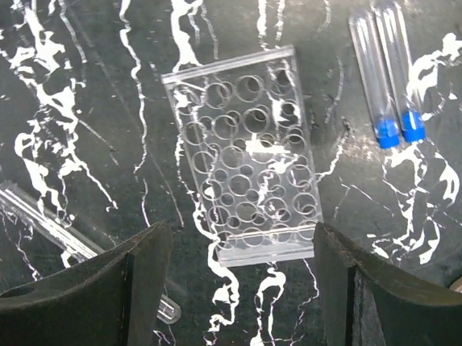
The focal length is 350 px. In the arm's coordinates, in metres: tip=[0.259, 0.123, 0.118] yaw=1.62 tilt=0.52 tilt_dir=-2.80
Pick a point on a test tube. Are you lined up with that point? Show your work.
Test tube: at (364, 25)
Spot straight below the gripper: (268, 159)
Gap right in the image ~ 0.055 m
Gap up in the image ~ 0.085 m
Image right, in the arm's axes = (cos(yaw), sin(yaw)) = (cos(1.62), sin(1.62)) = (-0.049, 0.999)
Image up, in the arm's axes = (-sin(yaw), cos(yaw)) = (-0.999, -0.049)
Move = gap right * image right + gap up * image up = 0.055 * (-0.049, 0.999) + 0.085 * (-0.999, -0.049) = (-0.088, 0.051) m
Target = tip + move = (0.259, 0.123) + (-0.088, 0.051) = (0.171, 0.174) m
Length of the move = sqrt((-0.088)**2 + 0.051**2) = 0.102 m
Lined up (within 0.02 m)? 0.102 >= 0.02, so no
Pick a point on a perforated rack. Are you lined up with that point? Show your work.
Perforated rack: at (235, 97)
Spot straight below the gripper: (268, 159)
Gap right in the image ~ -0.023 m
Gap up in the image ~ 0.042 m
Image right, in the arm's axes = (cos(yaw), sin(yaw)) = (cos(1.62), sin(1.62)) = (-0.049, 0.999)
Image up, in the arm's axes = (-sin(yaw), cos(yaw)) = (-0.999, -0.049)
Move = gap right * image right + gap up * image up = -0.023 * (-0.049, 0.999) + 0.042 * (-0.999, -0.049) = (-0.041, -0.025) m
Target = tip + move = (0.259, 0.123) + (-0.041, -0.025) = (0.218, 0.098) m
Length of the move = sqrt((-0.041)**2 + (-0.025)**2) = 0.048 m
Lined up (within 0.02 m)? 0.048 >= 0.02, so no
